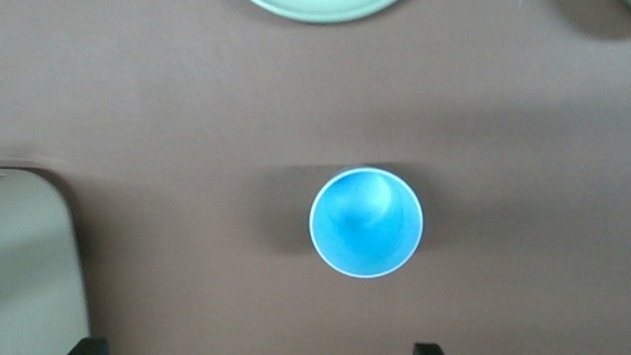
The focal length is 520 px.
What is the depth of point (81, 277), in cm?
45.7
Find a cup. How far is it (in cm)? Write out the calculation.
Pixel: (364, 213)
Edges: (310, 222), (423, 222)
Span in pixels = 423 - 310 = 113 px
True span ~ 8.5 cm
Depth = focal length * true span / span in pixels = 520 * 8.5 / 113 = 39.1 cm
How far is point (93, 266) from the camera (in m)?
0.46
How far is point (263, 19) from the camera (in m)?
0.41
